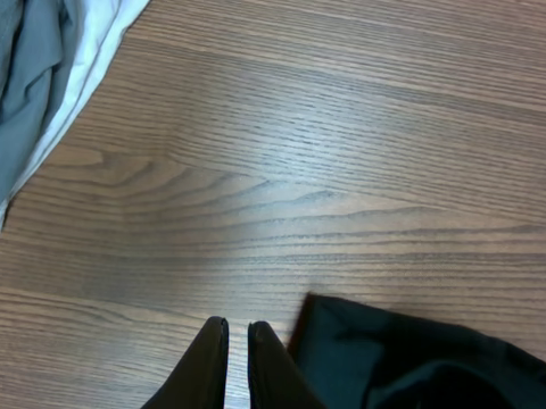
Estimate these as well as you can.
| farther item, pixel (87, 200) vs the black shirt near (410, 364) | the black shirt near (410, 364) |
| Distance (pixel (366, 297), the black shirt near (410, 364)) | 7 centimetres |
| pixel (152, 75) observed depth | 28 centimetres |
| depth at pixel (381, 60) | 30 centimetres |
